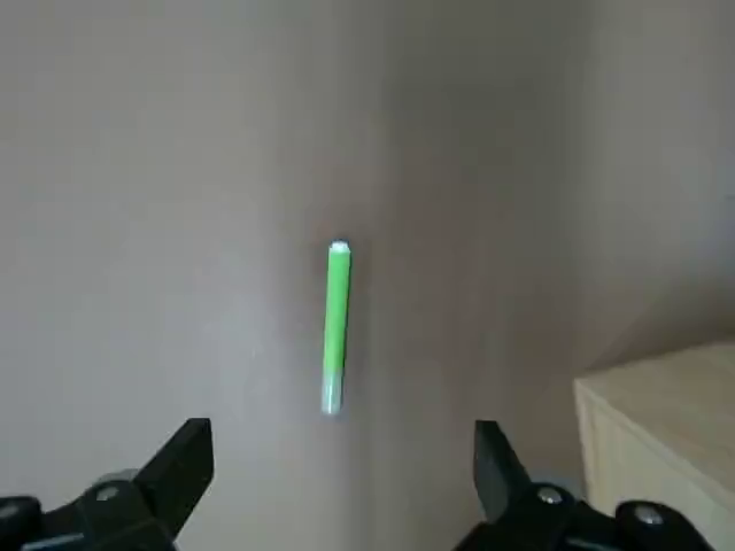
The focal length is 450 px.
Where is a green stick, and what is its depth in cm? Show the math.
Location: (335, 326)
Edge pixels: (330, 415), (340, 240)
Apparent size = √((340 - 330)² + (415 - 240)²) = 175 px
Physical size ≈ 13.8 cm
Depth = focal length × physical size / apparent size = 450 × 13.8 / 175 = 35.5 cm
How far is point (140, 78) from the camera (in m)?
0.305
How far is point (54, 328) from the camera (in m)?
0.329
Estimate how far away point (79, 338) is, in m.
0.332
